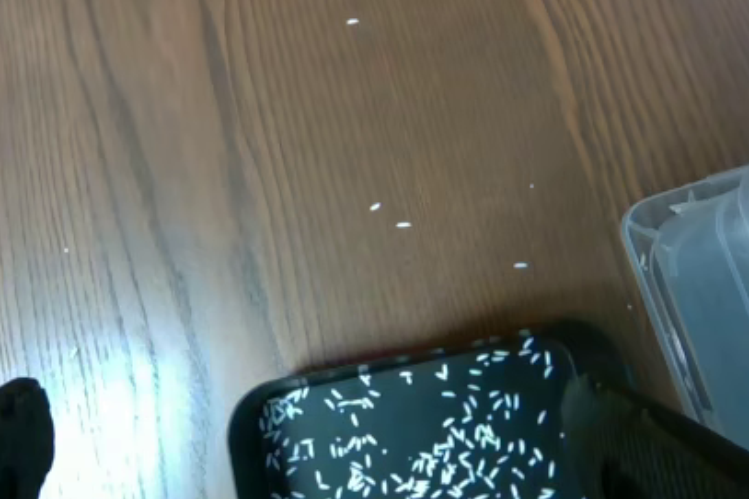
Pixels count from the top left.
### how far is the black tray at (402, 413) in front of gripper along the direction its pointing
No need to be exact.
Roughly 159mm ahead of the tips.

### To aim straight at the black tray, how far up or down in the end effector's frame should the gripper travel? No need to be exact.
A correction of 166mm down.

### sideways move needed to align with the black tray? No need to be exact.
Roughly 53mm right.

